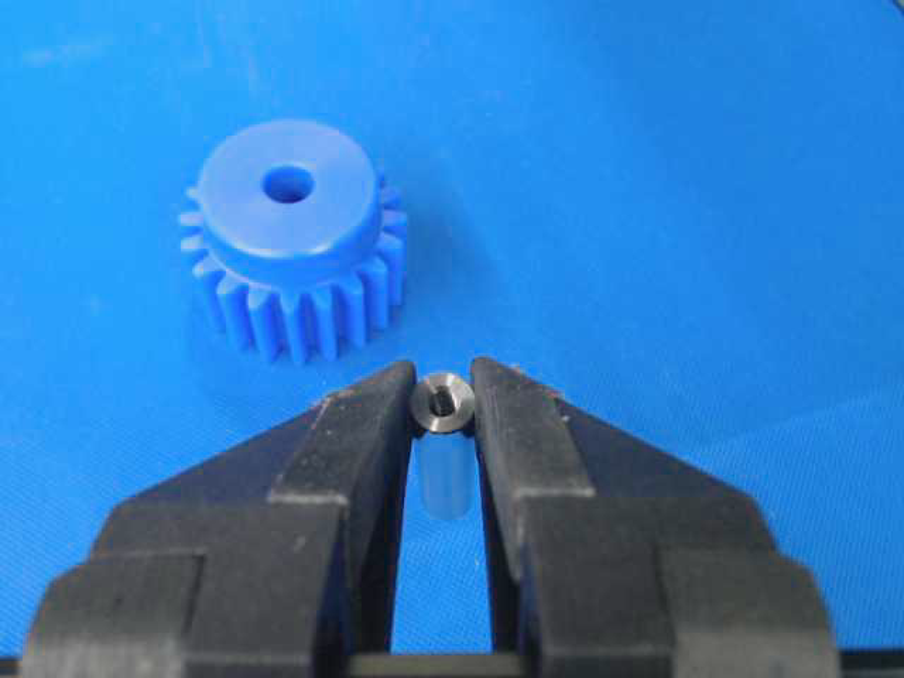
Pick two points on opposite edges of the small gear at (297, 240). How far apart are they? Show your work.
Real size ≈ 6.2 cm
Endpoints: (194, 282), (399, 199)
Apparent size = √((399 − 194)² + (282 − 199)²) = 221 px
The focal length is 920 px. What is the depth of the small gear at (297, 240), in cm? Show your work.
Depth = focal length × real size / apparent size = 920 × 6.2 / 221 = 25.8 cm
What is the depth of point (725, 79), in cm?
34.2
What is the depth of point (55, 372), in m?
0.26
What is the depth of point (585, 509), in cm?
9.2
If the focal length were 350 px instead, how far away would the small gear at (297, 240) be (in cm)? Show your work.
Depth = focal length × real size / apparent size = 350 × 6.2 / 221 = 9.8 cm
